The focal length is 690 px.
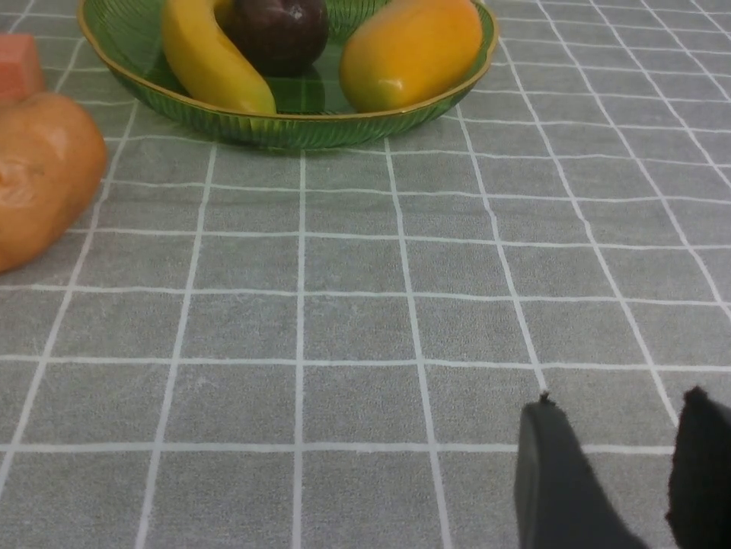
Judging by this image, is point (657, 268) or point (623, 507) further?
point (657, 268)

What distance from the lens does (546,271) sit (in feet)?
1.08

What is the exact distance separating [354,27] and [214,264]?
256 mm

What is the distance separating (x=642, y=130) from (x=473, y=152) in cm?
11.7

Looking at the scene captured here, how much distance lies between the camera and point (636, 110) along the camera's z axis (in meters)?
0.45

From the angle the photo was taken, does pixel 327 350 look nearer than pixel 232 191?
Yes

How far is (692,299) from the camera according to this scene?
32.7 cm

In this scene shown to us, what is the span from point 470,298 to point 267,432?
0.11 meters

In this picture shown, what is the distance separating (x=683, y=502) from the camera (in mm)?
120

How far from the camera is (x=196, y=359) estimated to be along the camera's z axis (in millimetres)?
270

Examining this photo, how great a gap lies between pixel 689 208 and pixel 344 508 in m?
0.26

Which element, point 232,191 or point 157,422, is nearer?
point 157,422

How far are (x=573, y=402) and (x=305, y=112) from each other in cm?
23.2

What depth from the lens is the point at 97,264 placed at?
0.30 meters

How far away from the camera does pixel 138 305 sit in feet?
0.94

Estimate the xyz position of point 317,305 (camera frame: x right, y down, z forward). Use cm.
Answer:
(-2.1, 1.3, 29.9)

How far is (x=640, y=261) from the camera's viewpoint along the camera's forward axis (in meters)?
0.34

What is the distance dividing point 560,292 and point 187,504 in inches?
7.43

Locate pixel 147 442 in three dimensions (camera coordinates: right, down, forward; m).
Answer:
(-0.077, 0.059, 0.241)

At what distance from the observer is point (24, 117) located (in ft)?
0.92

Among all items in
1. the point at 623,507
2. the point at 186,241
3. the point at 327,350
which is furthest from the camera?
the point at 186,241

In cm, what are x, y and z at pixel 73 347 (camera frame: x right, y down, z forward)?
(-11.5, 2.9, 26.8)

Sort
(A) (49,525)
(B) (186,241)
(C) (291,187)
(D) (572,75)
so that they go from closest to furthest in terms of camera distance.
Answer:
(A) (49,525), (B) (186,241), (C) (291,187), (D) (572,75)
